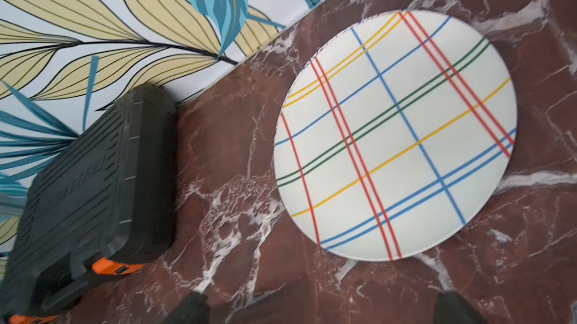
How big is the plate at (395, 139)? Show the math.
True size ≈ 24.8 cm
Edge pixels: (314, 241), (474, 29)
Size in pixels = √((474 - 314)² + (241 - 29)²) = 266 px
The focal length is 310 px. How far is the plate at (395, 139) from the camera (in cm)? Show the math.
Depth = focal length · true size / size in pixels = 310 · 24.8 / 266 = 28.9 cm
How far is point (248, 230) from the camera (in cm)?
37.6
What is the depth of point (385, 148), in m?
0.314
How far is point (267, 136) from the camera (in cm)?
42.0
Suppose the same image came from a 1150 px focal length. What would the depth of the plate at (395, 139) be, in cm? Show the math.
Depth = focal length · true size / size in pixels = 1150 · 24.8 / 266 = 107.2 cm
